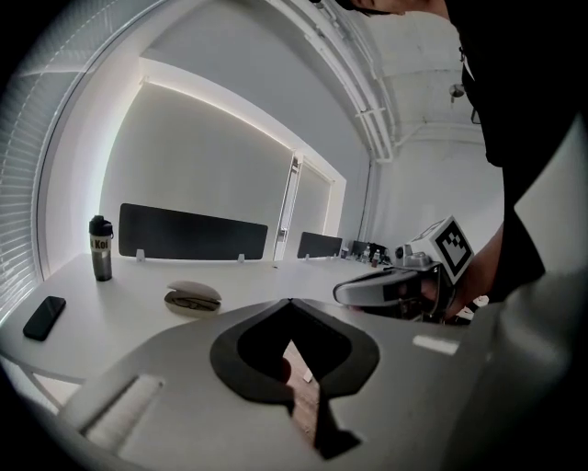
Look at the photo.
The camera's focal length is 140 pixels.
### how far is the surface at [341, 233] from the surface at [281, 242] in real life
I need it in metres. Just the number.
0.97

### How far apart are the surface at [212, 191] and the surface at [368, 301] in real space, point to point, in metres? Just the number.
0.96

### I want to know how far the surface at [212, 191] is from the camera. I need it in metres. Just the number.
0.80

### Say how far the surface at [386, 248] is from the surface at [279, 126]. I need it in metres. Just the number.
2.31

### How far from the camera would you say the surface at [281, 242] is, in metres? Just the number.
1.35

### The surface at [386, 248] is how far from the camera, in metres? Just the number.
2.07

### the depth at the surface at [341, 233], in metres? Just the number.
1.90

